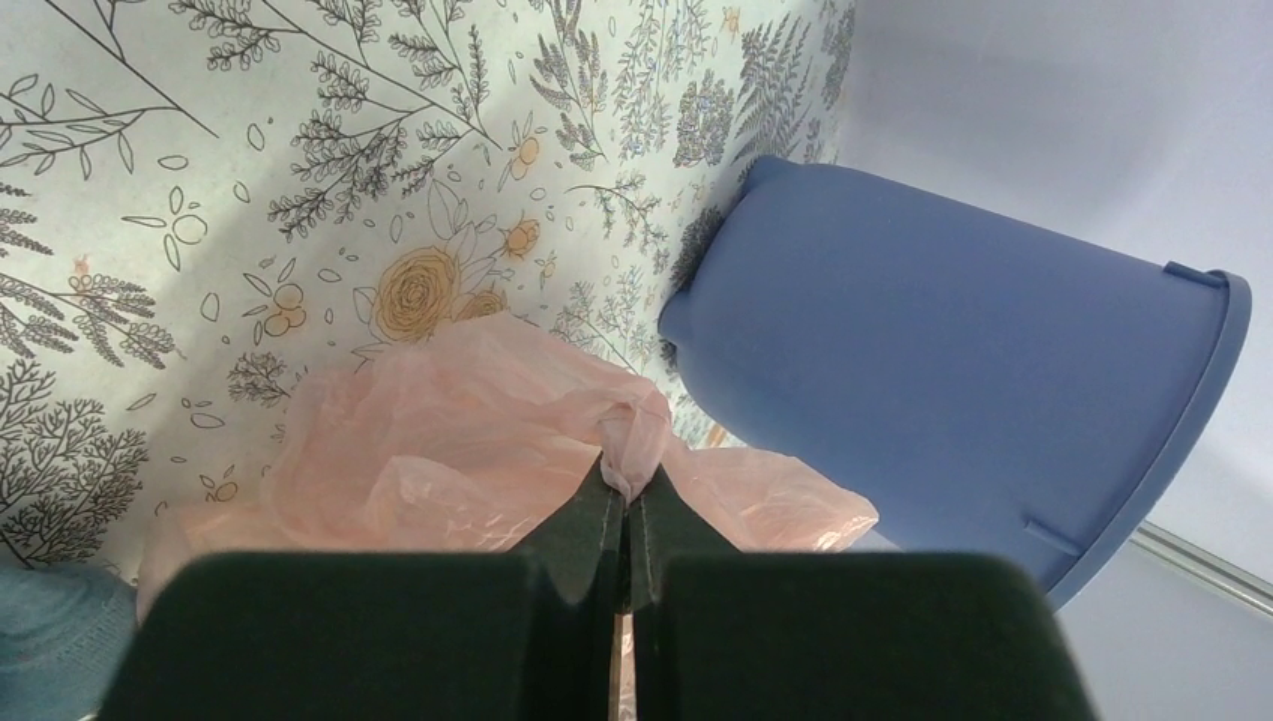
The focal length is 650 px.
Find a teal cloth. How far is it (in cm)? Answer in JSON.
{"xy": [68, 607], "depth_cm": 15.6}
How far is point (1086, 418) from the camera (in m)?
0.306
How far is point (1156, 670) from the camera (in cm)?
79.5
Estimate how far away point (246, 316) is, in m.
0.190
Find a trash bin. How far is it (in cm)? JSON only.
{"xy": [984, 364], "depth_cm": 33.0}
